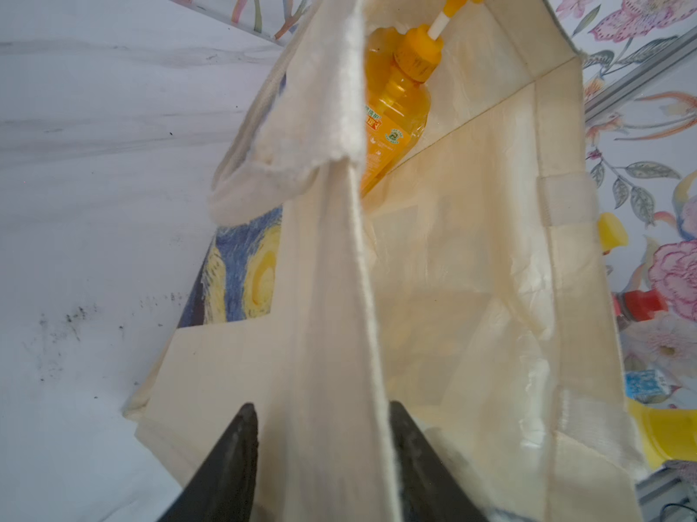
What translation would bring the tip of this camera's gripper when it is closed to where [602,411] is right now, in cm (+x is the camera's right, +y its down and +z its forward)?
(16.1, 3.7, 9.8)

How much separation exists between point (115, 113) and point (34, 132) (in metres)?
0.076

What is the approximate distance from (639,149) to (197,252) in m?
0.929

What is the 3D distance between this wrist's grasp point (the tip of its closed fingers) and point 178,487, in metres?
0.236

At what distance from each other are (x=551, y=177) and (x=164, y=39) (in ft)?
1.576

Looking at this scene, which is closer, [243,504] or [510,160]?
[243,504]

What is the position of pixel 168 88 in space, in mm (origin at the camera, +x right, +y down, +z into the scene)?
(-231, -207, 351)

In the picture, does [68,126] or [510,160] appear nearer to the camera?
[510,160]

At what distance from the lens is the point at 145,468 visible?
0.230 metres

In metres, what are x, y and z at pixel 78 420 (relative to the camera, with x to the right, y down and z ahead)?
(-0.215, 0.120, 0.217)

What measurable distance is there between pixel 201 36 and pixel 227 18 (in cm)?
8.8

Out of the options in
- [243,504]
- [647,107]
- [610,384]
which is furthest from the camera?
[647,107]

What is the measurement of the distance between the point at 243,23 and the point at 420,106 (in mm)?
409

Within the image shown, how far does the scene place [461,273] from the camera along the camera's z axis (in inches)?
10.52

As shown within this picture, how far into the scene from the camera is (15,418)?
200mm

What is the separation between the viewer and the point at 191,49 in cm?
38.9

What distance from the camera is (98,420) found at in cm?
22.3

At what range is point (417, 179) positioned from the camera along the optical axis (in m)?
0.309

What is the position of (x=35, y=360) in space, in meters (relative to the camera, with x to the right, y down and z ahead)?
(-0.252, 0.075, 0.214)

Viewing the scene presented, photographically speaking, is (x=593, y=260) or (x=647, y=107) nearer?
(x=593, y=260)

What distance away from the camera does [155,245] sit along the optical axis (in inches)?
11.27

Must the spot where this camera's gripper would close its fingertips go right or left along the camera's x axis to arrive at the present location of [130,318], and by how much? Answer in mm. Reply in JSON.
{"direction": "left", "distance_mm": 194}

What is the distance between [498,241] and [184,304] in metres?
0.292

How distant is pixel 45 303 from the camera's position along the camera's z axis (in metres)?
0.228

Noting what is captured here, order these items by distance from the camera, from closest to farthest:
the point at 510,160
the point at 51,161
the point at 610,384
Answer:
1. the point at 610,384
2. the point at 510,160
3. the point at 51,161

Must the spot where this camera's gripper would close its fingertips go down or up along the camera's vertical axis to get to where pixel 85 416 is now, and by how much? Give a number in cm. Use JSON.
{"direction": "down", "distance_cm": 7.0}

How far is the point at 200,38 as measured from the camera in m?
0.404
